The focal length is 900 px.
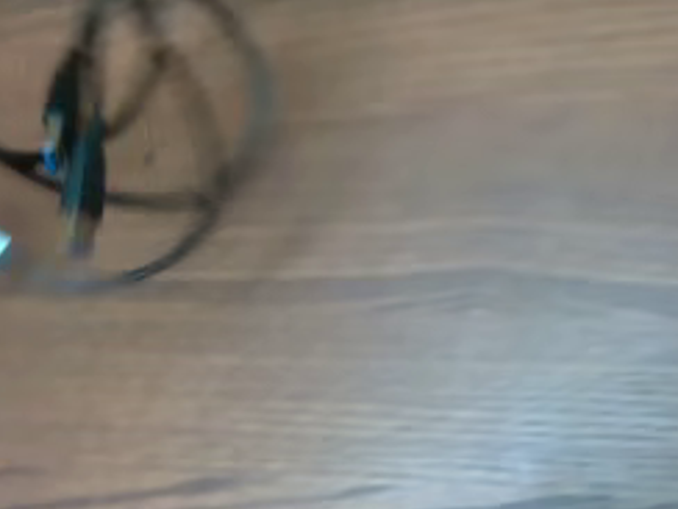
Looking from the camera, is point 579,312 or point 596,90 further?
point 596,90

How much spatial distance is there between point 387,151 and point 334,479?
0.527 ft

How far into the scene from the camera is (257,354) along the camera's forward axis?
0.436 metres

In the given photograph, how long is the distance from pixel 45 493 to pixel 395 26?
0.949 ft

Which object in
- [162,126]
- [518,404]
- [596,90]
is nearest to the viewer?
[518,404]

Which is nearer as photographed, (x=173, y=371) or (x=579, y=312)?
(x=579, y=312)

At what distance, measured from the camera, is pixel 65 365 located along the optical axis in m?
0.457

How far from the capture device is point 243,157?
0.468 metres

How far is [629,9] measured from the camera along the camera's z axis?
44.4cm

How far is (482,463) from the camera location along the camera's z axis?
397 mm

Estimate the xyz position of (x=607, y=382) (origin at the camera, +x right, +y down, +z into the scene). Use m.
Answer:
(0.120, 0.057, 0.395)

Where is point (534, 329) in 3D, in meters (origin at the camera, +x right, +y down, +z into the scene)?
(0.090, 0.034, 0.409)

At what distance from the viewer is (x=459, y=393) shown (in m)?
0.408

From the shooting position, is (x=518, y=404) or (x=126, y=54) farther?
(x=126, y=54)

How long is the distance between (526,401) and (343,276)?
0.105 m

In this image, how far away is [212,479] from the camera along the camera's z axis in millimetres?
423

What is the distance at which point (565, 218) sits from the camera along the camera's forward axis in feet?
1.379

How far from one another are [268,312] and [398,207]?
0.267 feet

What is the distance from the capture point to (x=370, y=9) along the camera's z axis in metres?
0.477

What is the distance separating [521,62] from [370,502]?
0.226m

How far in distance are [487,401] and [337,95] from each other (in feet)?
0.571

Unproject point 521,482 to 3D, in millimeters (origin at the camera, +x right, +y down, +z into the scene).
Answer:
(80, 100, 391)

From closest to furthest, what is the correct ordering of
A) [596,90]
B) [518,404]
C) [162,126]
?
[518,404] < [596,90] < [162,126]
